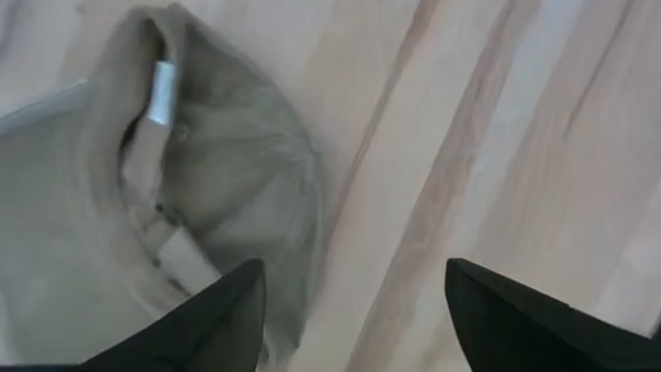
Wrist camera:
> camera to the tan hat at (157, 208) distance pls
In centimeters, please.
22.6 centimeters
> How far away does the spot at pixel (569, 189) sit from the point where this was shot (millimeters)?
268 millimeters
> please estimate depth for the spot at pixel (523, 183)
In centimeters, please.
26.6 centimeters
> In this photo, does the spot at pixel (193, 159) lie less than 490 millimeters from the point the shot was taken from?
yes
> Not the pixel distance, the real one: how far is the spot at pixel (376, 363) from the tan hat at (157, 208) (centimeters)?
17.3 centimeters
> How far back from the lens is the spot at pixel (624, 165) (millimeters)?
268 millimeters
